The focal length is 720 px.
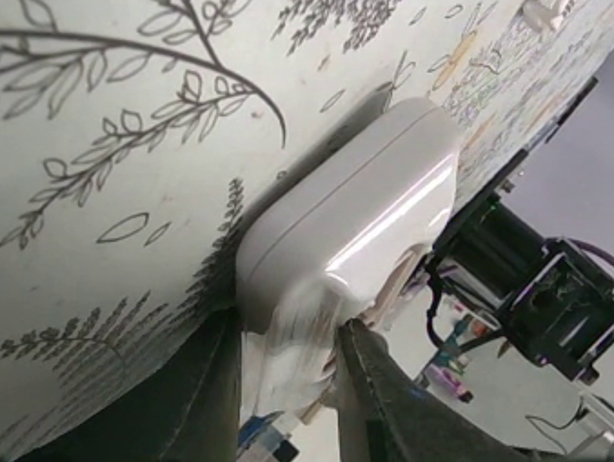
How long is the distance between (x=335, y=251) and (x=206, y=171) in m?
0.04

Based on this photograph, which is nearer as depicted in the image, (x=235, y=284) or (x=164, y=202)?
(x=164, y=202)

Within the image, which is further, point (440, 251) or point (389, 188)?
point (440, 251)

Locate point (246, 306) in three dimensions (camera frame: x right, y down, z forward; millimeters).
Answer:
(-11, 14, 134)

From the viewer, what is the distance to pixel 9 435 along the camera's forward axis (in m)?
0.10

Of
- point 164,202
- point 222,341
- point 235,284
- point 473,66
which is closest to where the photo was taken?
point 164,202

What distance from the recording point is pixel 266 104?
9.2 cm

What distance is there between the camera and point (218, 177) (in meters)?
0.10

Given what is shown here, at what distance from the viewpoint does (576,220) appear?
0.85 meters

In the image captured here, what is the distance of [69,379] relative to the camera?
10.3 cm

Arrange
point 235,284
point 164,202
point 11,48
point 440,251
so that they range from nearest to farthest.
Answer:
point 11,48 < point 164,202 < point 235,284 < point 440,251

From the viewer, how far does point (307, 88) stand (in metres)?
0.10

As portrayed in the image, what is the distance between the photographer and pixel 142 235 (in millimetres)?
89

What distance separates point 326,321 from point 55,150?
0.09m

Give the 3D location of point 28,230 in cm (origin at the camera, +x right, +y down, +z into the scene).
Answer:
(-2.6, 0.0, 6.6)

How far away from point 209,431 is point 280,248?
0.122 ft

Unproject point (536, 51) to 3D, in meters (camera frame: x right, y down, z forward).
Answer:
(0.084, -0.065, 0.261)

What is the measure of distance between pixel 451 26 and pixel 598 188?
740mm

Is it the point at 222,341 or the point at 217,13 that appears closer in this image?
the point at 217,13

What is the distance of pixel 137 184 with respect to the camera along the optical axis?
0.08 m

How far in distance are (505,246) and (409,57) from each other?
0.46 meters

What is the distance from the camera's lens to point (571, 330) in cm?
53.4

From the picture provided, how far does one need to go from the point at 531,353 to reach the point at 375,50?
1.570ft
